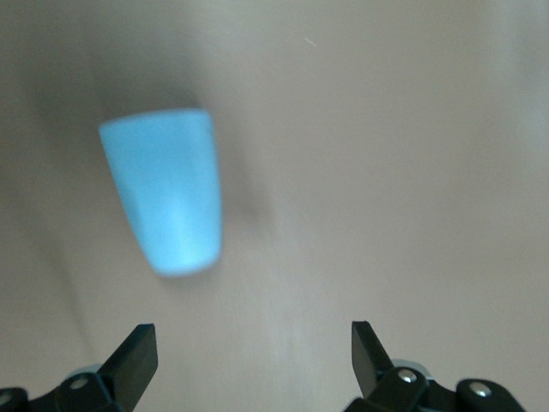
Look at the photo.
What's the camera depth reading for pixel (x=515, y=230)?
~0.322 meters
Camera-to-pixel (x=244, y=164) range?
~0.272 meters
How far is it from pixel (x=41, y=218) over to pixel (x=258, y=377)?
~0.219 meters
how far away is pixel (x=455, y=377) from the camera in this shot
~0.323 meters
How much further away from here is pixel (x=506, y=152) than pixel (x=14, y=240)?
~0.065 meters
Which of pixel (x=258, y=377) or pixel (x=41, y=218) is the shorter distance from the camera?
pixel (x=41, y=218)
